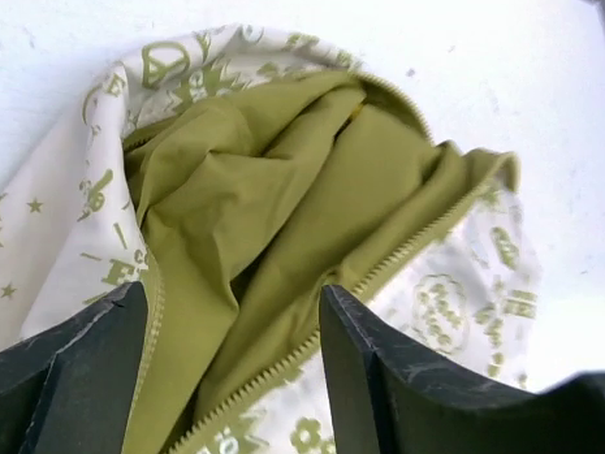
Tell me the distance from the viewpoint to the point at (3, 210).
=> 9.5 in.
Tell me the distance from the viewpoint to the point at (439, 262).
=> 11.0 in.
Tell me the distance from the viewpoint to the open zipper at (415, 241).
=> 10.6 in.
Tell me the distance from the viewpoint to the point at (7, 357).
=> 3.4 in.
Tell me the distance from the viewpoint to the point at (433, 308).
=> 11.1 in.
Tell me the distance from the viewpoint to the point at (180, 47).
=> 9.9 in.
